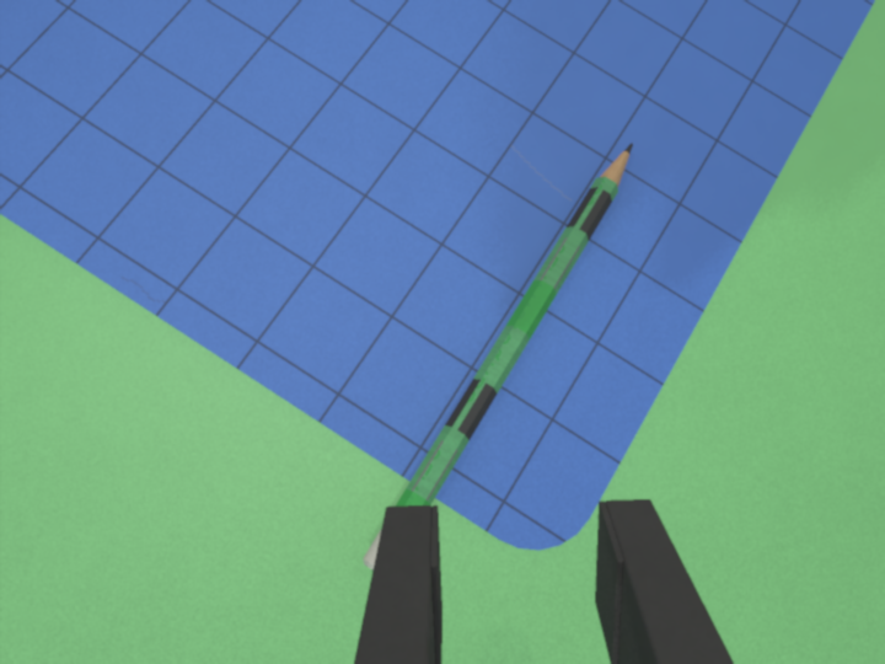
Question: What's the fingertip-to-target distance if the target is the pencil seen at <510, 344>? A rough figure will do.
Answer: The pencil seen at <510, 344> is 84 mm away.

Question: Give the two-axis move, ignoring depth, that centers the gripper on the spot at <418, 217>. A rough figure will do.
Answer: 21 mm left and 35 mm up should do it.

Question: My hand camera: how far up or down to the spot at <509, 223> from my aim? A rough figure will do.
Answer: The spot at <509, 223> is 33 mm up.

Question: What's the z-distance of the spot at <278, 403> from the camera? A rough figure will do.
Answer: Close to 219 mm.

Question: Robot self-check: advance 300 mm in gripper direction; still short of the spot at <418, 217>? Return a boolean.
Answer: False

